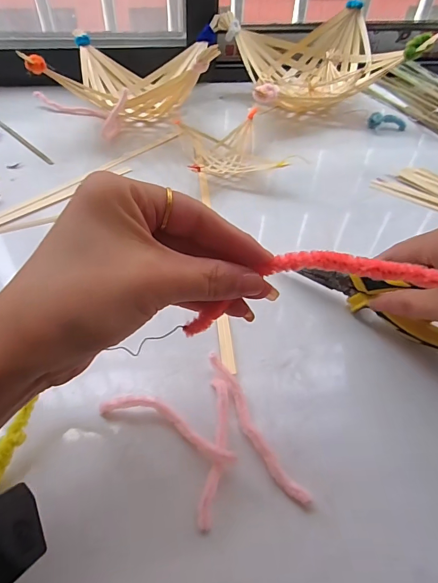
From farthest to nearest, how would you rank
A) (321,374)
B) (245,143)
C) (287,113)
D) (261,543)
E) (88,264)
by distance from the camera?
(287,113) → (245,143) → (321,374) → (261,543) → (88,264)

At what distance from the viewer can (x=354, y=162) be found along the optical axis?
443 mm

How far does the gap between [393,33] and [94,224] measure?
70.8 cm

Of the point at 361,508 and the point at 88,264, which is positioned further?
the point at 361,508

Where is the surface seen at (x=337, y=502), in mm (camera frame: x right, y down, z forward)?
(62, 111, 209)

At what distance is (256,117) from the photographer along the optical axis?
510 millimetres

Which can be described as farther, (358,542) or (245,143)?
(245,143)

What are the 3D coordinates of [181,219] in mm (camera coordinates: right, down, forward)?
(-16, -30, 156)

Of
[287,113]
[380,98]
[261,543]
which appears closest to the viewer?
[261,543]

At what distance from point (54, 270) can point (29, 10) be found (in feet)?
2.329

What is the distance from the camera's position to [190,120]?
21.03 inches

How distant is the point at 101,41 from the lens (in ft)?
1.733

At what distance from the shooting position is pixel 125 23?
62.2 cm

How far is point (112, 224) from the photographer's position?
0.459 feet

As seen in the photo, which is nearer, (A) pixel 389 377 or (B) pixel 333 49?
(A) pixel 389 377

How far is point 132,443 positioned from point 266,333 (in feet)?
0.388

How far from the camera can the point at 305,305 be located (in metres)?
0.299

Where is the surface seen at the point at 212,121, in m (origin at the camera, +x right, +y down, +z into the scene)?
(-0.010, -0.244, 0.529)

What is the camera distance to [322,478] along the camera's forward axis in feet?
0.707

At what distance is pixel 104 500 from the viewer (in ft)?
0.655

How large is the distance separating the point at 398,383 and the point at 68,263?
22.6cm

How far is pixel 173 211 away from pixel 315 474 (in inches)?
6.43

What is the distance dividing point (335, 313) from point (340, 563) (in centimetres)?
15.6
